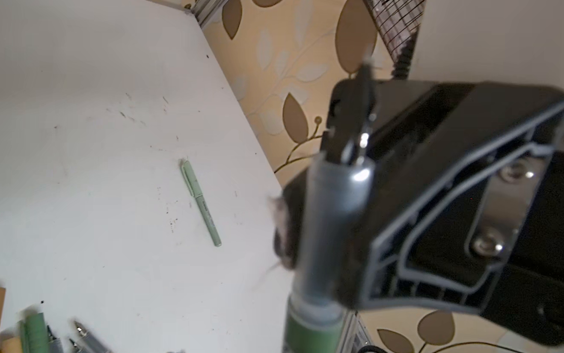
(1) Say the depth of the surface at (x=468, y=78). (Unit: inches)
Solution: 4.3 inches
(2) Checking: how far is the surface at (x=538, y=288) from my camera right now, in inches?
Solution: 3.8 inches
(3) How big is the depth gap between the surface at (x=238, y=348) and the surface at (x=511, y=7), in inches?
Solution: 11.2 inches
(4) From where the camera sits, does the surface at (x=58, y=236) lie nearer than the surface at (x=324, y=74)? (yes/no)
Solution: yes
